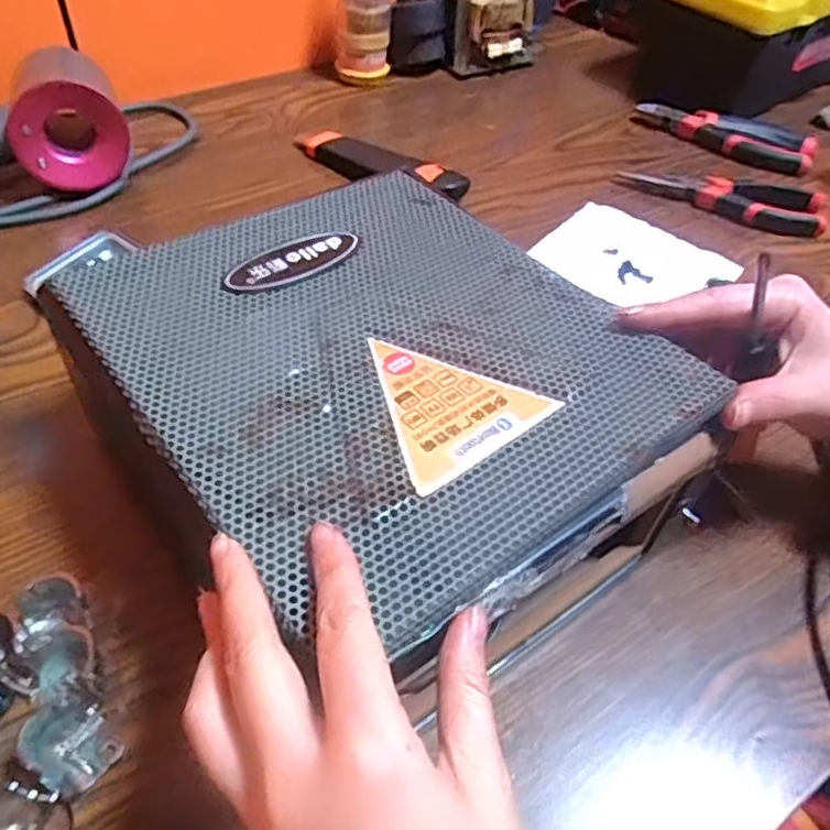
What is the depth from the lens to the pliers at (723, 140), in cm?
64.6
